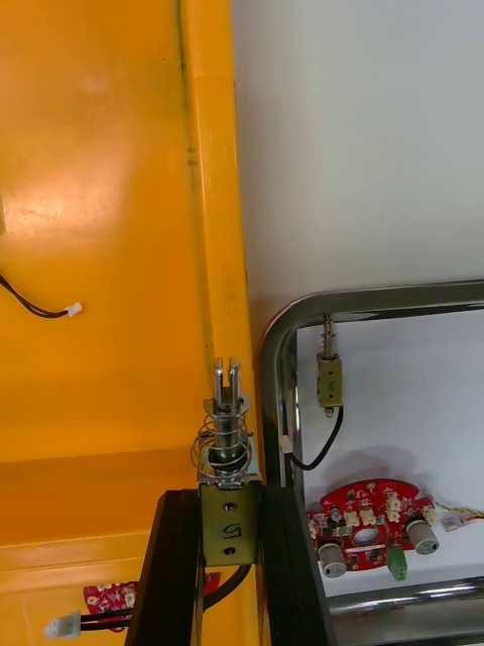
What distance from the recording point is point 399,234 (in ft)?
0.773

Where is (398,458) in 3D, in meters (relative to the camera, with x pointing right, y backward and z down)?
(0.113, -0.268, 0.099)

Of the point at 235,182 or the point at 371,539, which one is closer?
the point at 235,182

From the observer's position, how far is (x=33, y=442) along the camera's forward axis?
24.9cm

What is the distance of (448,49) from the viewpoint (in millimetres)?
215

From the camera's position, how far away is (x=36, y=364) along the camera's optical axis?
238mm

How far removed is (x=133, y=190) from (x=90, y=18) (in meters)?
0.086

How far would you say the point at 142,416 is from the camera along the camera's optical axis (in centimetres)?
25.0

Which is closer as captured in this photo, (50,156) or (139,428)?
(50,156)

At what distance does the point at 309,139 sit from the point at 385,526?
0.256m

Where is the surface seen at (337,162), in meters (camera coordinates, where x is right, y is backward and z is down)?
(0.060, -0.224, -0.086)

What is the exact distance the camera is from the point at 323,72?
213 mm

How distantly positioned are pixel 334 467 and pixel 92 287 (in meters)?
0.195

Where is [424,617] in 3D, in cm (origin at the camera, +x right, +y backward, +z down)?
(13.7, -28.1, 21.8)

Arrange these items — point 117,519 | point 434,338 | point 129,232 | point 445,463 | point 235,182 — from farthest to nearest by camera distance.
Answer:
point 445,463 → point 434,338 → point 129,232 → point 117,519 → point 235,182

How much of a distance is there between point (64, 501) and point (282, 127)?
23.9cm

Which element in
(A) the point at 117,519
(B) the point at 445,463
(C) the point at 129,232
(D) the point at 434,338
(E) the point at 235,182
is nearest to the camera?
(E) the point at 235,182

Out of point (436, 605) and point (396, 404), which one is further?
point (436, 605)

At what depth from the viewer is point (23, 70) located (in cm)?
20.2

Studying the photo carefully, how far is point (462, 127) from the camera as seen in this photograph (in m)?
0.225

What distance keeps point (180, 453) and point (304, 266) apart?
0.139 meters

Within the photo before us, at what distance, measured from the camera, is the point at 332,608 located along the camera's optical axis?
0.289m

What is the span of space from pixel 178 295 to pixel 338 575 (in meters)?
0.216
